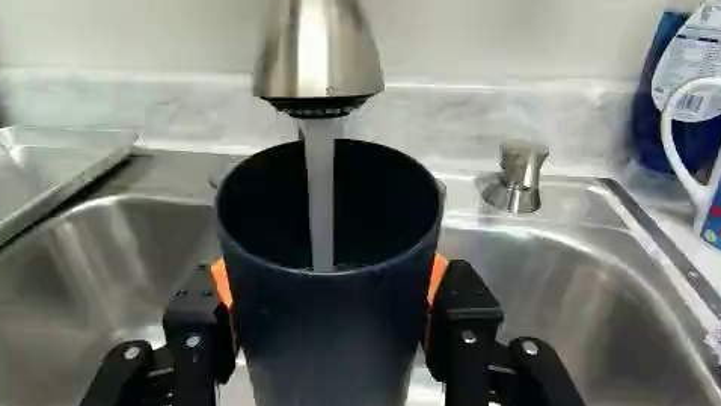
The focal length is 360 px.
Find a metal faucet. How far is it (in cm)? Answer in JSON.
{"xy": [513, 192], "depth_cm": 33.9}
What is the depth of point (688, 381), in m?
0.207
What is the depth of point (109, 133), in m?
0.479
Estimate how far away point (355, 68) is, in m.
0.122
